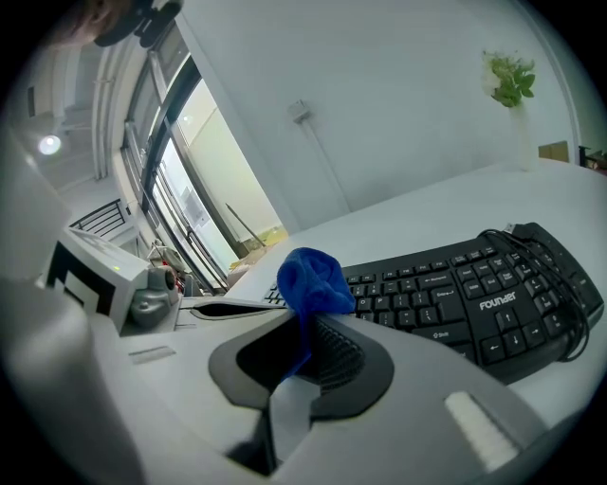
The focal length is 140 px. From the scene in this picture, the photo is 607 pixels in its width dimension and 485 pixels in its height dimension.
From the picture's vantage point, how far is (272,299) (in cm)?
23.5

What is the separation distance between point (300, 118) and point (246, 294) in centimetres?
71.9

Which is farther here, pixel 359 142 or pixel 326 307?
pixel 359 142

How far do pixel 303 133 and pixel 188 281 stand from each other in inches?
42.62

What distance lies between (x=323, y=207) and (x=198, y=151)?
147.7 cm

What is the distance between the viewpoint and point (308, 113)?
50.5cm

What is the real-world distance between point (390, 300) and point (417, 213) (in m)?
0.270

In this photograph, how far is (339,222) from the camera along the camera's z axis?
518 mm

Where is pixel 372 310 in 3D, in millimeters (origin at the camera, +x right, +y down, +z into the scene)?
(68, 71, 129)

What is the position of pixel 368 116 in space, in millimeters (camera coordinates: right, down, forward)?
(257, -502, 442)

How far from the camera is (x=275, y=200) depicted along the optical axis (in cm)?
74.7

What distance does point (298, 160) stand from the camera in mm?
627

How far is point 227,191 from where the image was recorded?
1256 mm

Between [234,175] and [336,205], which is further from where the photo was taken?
[234,175]

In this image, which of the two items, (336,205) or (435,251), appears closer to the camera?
(435,251)

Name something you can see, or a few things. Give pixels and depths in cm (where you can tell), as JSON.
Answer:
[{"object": "cloth", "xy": [310, 279], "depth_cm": 10.2}, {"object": "potted plant", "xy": [508, 81]}, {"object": "keyboard", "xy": [456, 294]}]

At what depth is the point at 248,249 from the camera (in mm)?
1549

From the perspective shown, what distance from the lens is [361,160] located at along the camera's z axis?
540 millimetres
